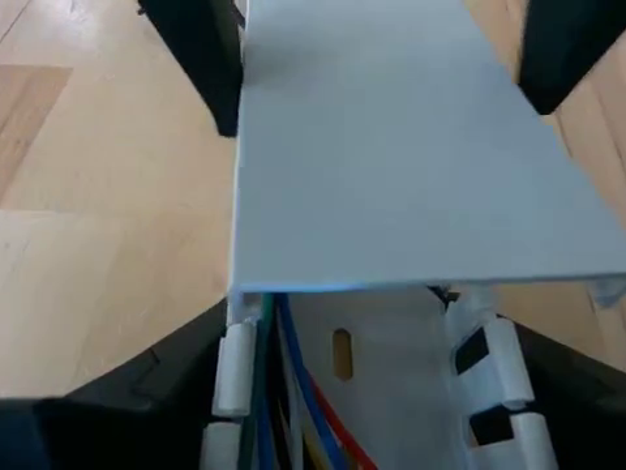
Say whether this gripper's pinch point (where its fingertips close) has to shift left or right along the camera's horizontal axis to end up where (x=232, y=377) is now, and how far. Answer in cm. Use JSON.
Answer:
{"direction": "left", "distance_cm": 2.2}

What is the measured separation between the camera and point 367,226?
0.233 feet

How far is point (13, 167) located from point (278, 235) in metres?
0.12

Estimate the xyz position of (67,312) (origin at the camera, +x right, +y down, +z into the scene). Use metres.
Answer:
(-0.071, 0.022, 0.120)

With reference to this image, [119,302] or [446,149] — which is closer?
[446,149]

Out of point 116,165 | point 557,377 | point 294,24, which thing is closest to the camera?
point 557,377

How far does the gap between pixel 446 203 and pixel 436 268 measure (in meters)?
0.01

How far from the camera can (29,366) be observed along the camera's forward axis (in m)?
0.11

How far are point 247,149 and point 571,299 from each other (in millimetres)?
107

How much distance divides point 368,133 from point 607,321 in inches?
3.78

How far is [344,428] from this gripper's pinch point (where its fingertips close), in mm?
31

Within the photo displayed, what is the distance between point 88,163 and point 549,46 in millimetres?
139

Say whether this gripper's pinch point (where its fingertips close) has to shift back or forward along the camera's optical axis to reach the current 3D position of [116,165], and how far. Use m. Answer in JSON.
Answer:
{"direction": "forward", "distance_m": 0.035}

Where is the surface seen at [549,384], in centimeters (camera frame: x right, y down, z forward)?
(3.6, 2.3, 6.4)

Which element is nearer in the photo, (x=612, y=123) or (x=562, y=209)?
(x=562, y=209)

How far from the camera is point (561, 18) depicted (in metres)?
0.08

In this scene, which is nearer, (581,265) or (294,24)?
(581,265)

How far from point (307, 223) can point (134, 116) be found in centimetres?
11.5

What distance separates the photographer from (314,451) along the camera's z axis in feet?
0.35

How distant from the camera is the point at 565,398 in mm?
61

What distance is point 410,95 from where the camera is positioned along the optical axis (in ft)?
0.30

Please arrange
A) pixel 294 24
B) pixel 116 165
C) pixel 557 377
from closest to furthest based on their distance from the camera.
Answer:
pixel 557 377
pixel 294 24
pixel 116 165

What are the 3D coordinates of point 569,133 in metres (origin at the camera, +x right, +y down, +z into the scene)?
(0.093, -0.037, 0.155)

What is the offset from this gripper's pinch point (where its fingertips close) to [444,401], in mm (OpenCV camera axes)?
(26, 24, 2)

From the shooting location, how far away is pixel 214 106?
84mm

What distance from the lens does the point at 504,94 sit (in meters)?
0.09

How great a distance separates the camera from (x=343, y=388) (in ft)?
0.38
